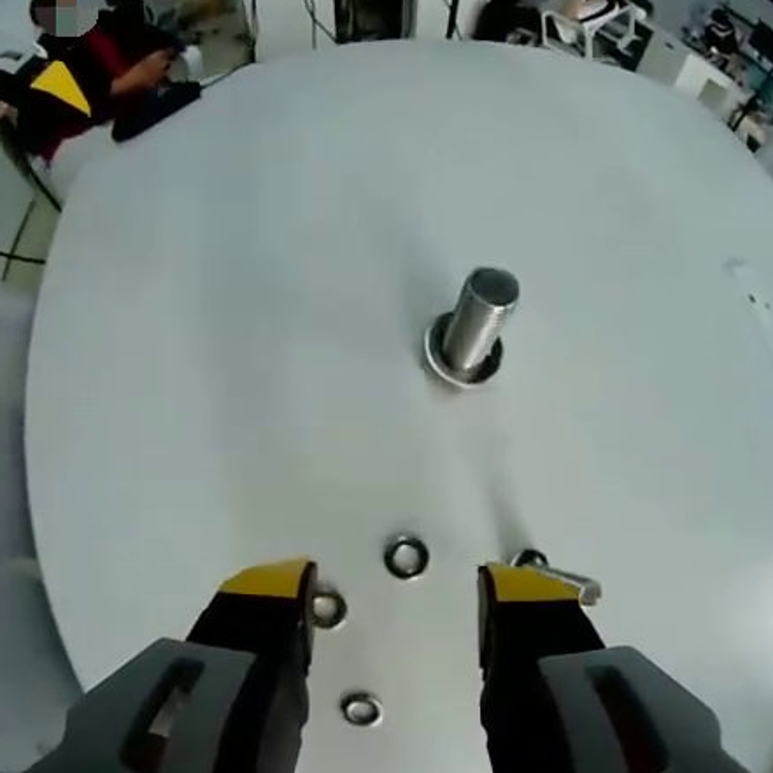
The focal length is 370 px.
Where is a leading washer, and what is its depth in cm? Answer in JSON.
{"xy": [407, 558], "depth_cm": 15.1}
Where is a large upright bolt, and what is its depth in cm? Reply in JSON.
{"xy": [472, 325], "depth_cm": 12.4}
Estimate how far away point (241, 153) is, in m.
0.226
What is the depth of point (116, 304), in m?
0.188
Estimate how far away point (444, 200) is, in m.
0.207
